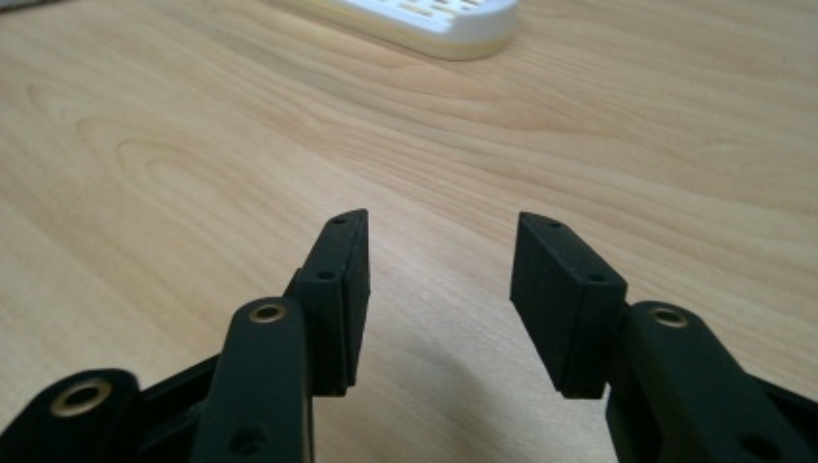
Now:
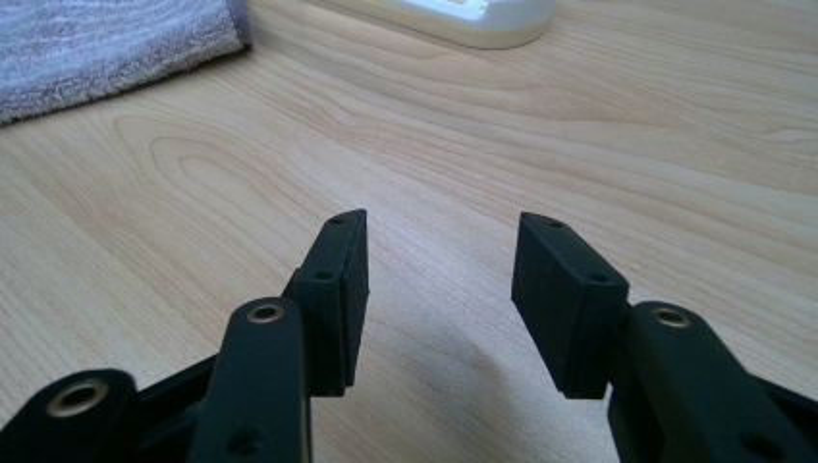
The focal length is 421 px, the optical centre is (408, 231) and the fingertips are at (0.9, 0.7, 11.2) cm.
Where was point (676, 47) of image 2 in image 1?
[626, 63]
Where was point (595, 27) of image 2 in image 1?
[553, 42]
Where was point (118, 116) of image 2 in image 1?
[82, 119]
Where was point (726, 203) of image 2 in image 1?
[667, 209]
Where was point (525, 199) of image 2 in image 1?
[487, 205]
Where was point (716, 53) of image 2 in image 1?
[662, 69]
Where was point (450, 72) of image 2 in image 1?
[417, 81]
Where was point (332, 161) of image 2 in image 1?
[302, 166]
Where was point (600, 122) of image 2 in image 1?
[557, 132]
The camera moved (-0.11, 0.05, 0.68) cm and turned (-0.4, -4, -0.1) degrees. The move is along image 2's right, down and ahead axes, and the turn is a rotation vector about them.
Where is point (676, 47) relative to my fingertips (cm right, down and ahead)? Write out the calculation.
Same point in image 1: (626, 63)
Lens distortion: small
With the camera's turn undone = (626, 63) rotated by (0.4, 4, 0.1) degrees = (666, 53)
Disparity in x = 666 - 676 = -10 px
Pixels from centre = 666 - 408 = 258 px
Depth = (focal length × move right - pixels from centre × move ahead) / disparity = (421 × (-0.11) - 258 × 0.68) / (-10) = (-46.31 - 175.44) / (-10) = -221.75 / (-10) = 22.2 cm
Right of the camera ≈ 14.3 cm
Down from the camera ≈ -9.8 cm
Offset = (right, down, depth) - fingertips = (14.3, -9.8, 22.2) - (0.9, 0.7, 11.2) = (13.4, -10.5, 11.0) cm
Between the fingers? no
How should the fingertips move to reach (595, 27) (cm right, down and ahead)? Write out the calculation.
Same point in image 1: (553, 42)
Lens distortion: small
With the camera's turn undone = (553, 42) rotated by (0.4, 4, 0.1) degrees = (588, 34)
Disparity in x = 588 - 595 = -7 px, too small to triangulate
Estimated depth ≈ 22.8 cm
Right of the camera = (x - centre x) × depth / focal length = (595 - 408) × 22.8 / 421 = 10.1 cm
Down from the camera = (y - centre y) × depth / focal length = (27 - 231) × 22.8 / 421 = -11.0 cm
Offset = (right, down, depth) - fingertips = (10.1, -11.0, 22.8) - (0.9, 0.7, 11.2) = (9.2, -11.7, 11.6) cm
Between the fingers? no
